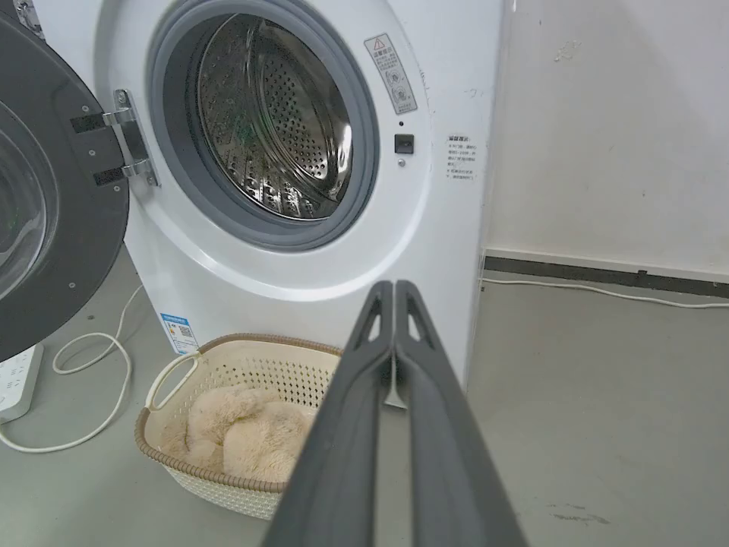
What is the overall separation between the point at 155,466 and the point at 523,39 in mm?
1063

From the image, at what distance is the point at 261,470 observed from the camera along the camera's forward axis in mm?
514

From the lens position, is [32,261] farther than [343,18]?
Yes

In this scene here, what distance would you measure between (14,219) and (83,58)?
23.3cm

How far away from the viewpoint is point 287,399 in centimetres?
70.3

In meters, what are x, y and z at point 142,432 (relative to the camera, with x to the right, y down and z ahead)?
(-0.301, 0.215, 0.516)

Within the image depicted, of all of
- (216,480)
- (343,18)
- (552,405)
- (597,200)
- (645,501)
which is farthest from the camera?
(597,200)

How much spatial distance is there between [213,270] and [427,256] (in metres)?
0.371

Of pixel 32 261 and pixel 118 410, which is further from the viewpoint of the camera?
pixel 118 410

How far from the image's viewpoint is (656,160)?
769 mm

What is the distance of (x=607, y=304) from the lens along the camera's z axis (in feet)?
2.941

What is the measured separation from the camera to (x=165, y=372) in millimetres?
578

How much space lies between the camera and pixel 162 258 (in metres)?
0.663

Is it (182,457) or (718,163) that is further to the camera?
(718,163)

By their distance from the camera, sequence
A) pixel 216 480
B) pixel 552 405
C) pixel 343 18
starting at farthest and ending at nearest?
pixel 552 405 > pixel 216 480 > pixel 343 18

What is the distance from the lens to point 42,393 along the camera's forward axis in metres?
0.798

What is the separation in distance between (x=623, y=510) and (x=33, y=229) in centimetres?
90.4

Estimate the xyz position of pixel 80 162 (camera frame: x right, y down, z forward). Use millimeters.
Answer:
(-381, -150, 509)

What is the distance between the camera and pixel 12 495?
610 mm

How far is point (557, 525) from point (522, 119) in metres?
0.780

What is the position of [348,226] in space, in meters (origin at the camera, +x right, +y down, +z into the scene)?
(-0.021, -0.065, 0.518)

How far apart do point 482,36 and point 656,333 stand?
80.1 centimetres

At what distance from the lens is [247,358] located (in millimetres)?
679
